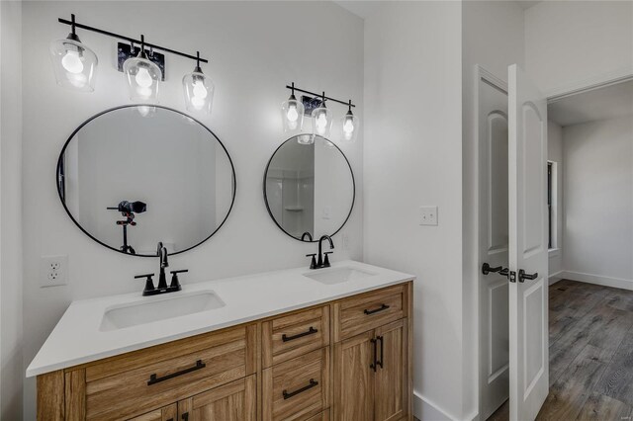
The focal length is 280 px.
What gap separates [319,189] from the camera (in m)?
1.98

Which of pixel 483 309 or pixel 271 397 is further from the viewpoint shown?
pixel 483 309

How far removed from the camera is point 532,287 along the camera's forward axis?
5.49 ft

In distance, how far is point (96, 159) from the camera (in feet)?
4.10

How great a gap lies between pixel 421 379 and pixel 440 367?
20 cm

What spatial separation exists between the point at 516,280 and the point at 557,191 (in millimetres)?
4428

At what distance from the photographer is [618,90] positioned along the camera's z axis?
3.20m

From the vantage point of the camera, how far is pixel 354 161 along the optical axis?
2152 mm

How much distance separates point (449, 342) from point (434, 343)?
11 cm

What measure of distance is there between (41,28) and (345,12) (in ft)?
5.94

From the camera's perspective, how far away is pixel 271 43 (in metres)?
1.74

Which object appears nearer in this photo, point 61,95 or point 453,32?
point 61,95

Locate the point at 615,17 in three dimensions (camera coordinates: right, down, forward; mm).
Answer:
(1835, -1186, 1702)

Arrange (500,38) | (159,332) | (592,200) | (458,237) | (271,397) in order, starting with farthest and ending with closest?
1. (592,200)
2. (500,38)
3. (458,237)
4. (271,397)
5. (159,332)

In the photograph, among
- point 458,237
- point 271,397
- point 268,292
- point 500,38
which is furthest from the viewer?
point 500,38

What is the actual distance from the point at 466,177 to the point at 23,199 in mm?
2109

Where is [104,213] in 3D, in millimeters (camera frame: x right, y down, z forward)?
(-965, 16, 1263)

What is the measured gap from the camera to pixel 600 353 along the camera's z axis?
8.07 ft

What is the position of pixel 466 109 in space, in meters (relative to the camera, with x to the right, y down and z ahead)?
(0.86, -0.58, 1.60)

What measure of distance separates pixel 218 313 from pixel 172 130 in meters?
0.95

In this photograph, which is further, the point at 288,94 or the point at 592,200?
the point at 592,200

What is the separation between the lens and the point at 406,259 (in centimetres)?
189

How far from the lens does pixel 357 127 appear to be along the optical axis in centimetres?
197
